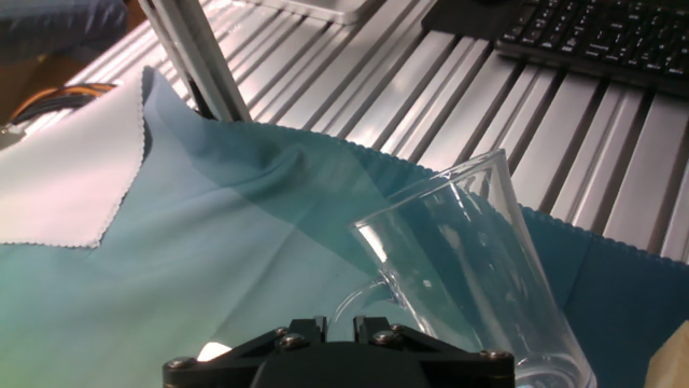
Query: I'm checking: the spot at pixel x=160, y=91 further than 30 cm from the camera?
a. No b. Yes
Result: b. Yes
Query: Find the distance between the spot at pixel x=624, y=340 and the camera.
a. 17.9 cm b. 32.0 cm c. 57.0 cm
Result: b. 32.0 cm
Query: From where this photo was taken, how far away is the spot at pixel x=610, y=108?
a. 24.1 cm b. 44.7 cm
Result: b. 44.7 cm
Query: Please report the distance between the lens and the spot at pixel x=594, y=303.
a. 11.3 cm b. 33.8 cm c. 6.5 cm d. 19.5 cm
Result: b. 33.8 cm
Query: Give me the range from the camera to the spot at pixel x=269, y=218.
a. 23.6 cm b. 13.1 cm c. 42.7 cm
Result: c. 42.7 cm
Query: How far away from the viewer does the spot at pixel x=373, y=147 sit?
a. 17.9 cm b. 11.1 cm c. 46.6 cm d. 28.9 cm
Result: c. 46.6 cm
